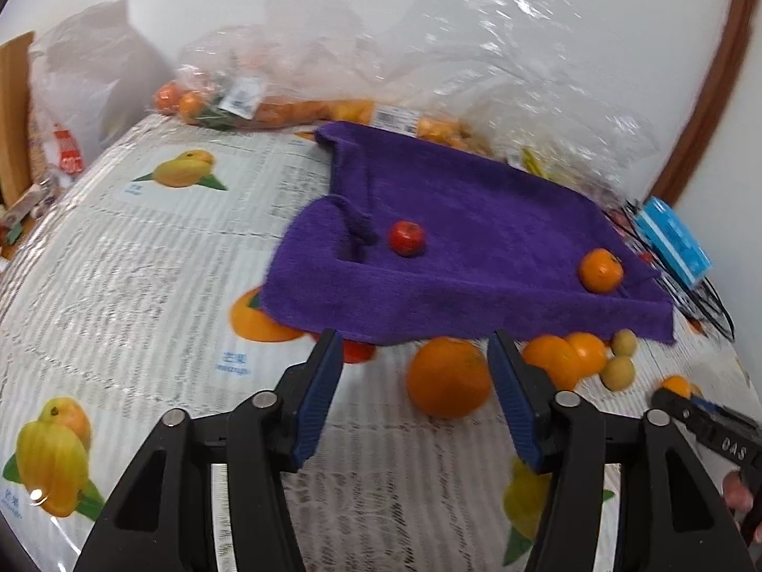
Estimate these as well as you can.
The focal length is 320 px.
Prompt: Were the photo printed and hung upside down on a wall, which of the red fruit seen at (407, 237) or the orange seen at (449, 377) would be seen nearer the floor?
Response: the red fruit

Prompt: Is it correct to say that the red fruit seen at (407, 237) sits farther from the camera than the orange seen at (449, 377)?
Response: yes

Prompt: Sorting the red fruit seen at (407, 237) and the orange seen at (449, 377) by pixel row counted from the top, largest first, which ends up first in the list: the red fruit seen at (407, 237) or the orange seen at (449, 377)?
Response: the orange

